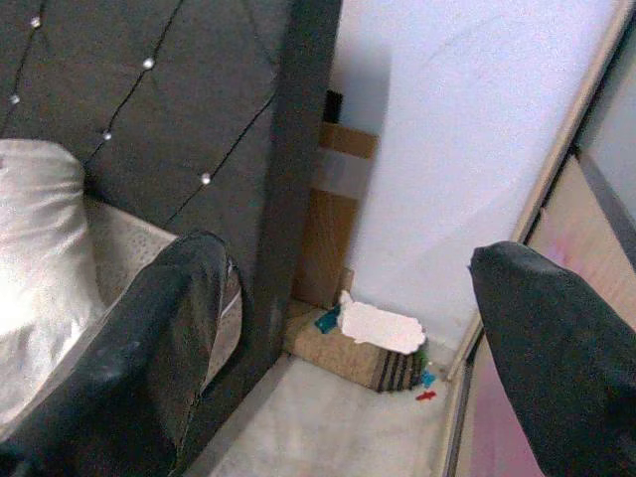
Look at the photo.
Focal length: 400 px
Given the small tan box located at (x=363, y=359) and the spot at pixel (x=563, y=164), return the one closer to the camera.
the spot at pixel (x=563, y=164)
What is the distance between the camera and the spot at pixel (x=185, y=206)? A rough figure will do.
roughly 81 centimeters
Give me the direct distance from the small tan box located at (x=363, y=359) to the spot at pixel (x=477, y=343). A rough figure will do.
roughly 31 centimeters
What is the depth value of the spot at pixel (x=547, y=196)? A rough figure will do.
roughly 90 centimeters
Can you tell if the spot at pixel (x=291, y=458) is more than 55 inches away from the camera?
no
